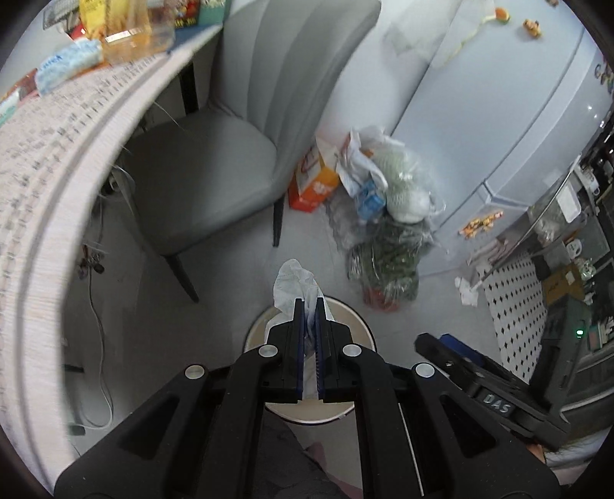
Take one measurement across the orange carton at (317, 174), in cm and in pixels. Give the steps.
Real size ~ 31.3 cm
Opposite edges: (293, 208), (336, 149)
Apparent size = sqrt((336 - 293)**2 + (208 - 149)**2) = 73 px
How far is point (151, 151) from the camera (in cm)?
48.5
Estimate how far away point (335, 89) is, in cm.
73.4
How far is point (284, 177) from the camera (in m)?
0.515
